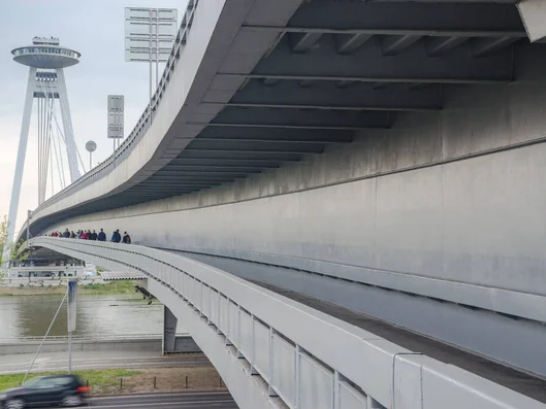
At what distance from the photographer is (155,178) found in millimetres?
24638

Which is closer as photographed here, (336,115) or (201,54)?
(201,54)

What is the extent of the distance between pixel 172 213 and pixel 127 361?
24.7ft

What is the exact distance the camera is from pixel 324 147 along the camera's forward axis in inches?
609

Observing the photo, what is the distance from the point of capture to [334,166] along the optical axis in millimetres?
14971

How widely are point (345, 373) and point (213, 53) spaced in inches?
169

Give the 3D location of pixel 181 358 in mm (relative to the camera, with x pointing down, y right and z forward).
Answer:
(7475, -4465, 36069)

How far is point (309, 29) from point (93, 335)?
4136cm

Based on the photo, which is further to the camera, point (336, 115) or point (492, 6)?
point (336, 115)

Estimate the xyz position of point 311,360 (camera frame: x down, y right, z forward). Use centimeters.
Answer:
(106, 26, 504)

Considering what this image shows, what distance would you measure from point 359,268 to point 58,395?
13697mm

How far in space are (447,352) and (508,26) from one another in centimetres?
310

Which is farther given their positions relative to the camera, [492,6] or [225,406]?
[225,406]

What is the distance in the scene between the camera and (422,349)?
7.23 metres

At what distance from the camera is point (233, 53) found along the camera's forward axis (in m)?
7.37

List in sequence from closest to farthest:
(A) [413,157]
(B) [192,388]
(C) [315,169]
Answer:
(A) [413,157] < (C) [315,169] < (B) [192,388]

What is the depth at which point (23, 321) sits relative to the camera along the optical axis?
2147 inches

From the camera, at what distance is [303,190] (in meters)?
17.3

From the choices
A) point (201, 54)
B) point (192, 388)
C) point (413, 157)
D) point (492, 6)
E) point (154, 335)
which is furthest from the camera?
point (154, 335)

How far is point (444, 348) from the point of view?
24.6ft

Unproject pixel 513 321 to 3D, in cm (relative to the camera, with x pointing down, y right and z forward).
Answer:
(123, 251, 779)

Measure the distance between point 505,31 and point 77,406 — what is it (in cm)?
2025

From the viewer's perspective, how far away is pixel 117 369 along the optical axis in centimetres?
3285
